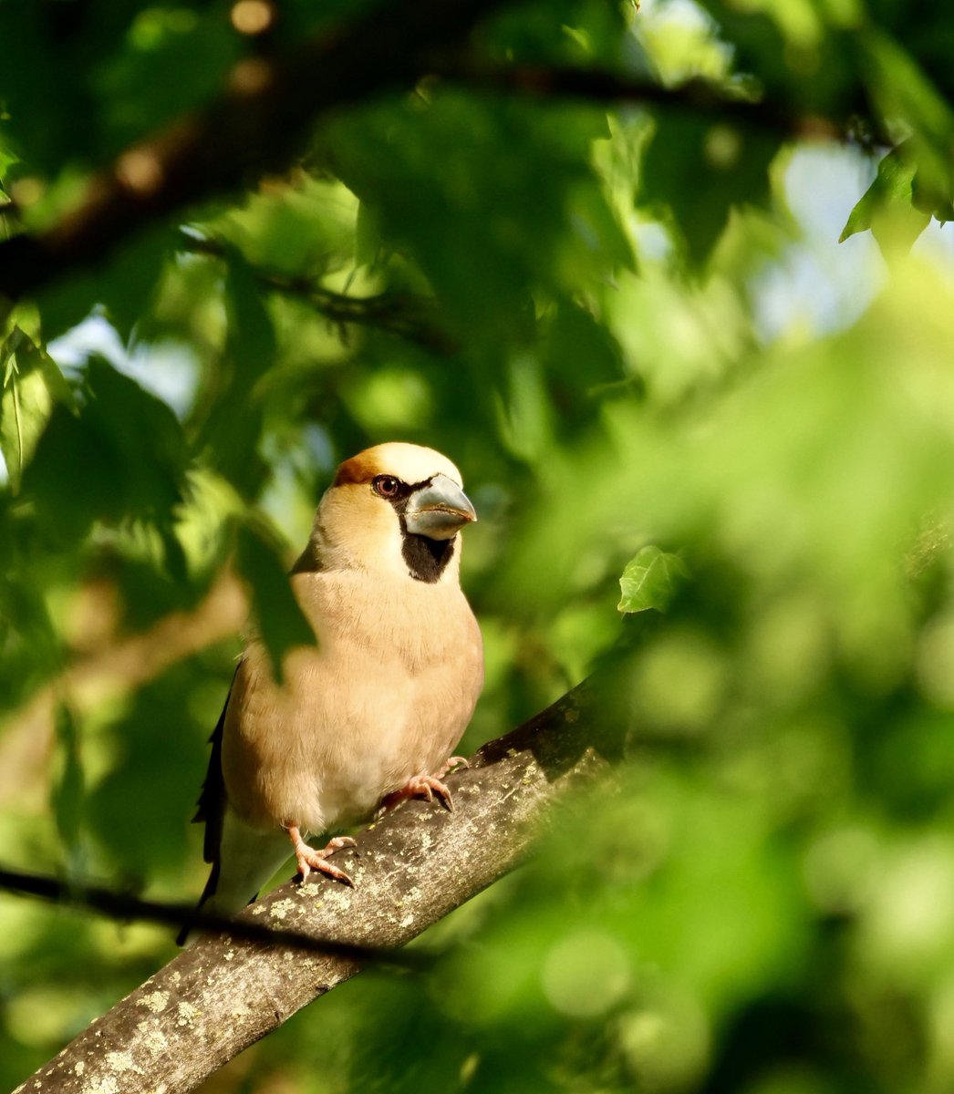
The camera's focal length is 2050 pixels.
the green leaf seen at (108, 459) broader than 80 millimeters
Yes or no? no
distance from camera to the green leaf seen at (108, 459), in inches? Depth: 23.4 inches.
